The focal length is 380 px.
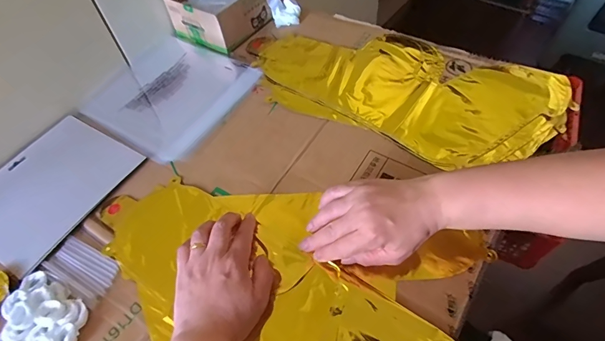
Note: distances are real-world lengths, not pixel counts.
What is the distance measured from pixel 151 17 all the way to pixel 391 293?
0.609 metres

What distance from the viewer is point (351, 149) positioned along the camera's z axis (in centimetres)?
49.6

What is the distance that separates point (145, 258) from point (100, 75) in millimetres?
385

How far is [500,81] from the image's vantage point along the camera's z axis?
0.544 m

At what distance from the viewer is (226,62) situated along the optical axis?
61.7cm

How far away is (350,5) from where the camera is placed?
1385 mm

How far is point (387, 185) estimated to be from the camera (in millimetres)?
379

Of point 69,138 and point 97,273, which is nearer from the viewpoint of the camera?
point 97,273

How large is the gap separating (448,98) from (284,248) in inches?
12.35

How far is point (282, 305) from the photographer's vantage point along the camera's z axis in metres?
0.389

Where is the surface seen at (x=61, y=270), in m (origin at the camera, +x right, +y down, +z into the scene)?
(-0.269, 0.112, 0.419)

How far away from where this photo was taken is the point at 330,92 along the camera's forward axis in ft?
1.787

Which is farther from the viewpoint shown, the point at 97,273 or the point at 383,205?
the point at 97,273

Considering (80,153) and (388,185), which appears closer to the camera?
(388,185)

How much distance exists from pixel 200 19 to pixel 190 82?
102mm

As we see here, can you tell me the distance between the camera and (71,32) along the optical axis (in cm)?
66.5

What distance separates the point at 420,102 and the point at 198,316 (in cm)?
39.5

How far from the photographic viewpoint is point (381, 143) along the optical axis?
493 mm

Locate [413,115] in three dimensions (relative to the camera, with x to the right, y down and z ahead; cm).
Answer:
(15.3, -7.5, 51.6)

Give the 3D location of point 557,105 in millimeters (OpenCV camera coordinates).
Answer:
(349, -88, 514)

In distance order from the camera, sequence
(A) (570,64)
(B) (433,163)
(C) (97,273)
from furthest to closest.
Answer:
(A) (570,64)
(B) (433,163)
(C) (97,273)

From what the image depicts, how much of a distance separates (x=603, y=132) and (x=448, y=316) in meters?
1.976

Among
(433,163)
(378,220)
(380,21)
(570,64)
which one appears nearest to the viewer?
(378,220)
